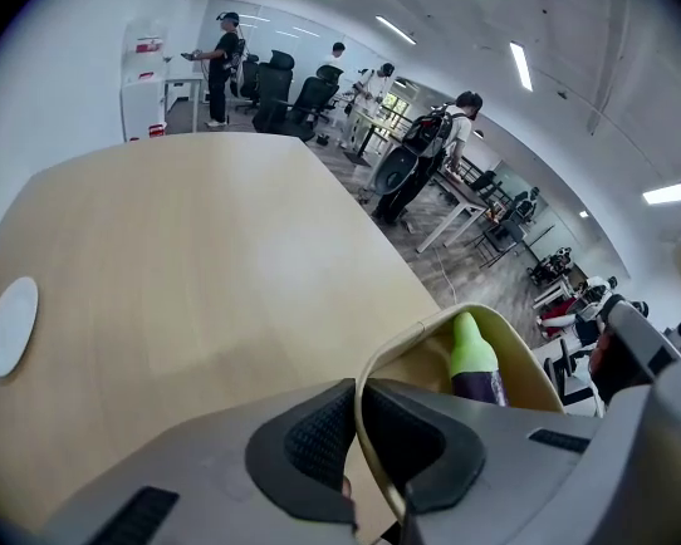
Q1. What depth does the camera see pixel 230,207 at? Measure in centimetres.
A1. 32.5 cm or so.

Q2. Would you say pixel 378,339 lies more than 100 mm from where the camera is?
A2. yes

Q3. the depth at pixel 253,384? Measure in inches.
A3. Estimated at 7.1 in.

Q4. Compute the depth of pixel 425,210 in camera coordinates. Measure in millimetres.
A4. About 2767 mm from the camera.

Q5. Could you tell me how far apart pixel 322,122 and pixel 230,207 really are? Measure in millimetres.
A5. Roughly 4878 mm in a straight line.

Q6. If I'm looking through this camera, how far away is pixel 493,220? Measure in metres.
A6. Close to 3.295 m.

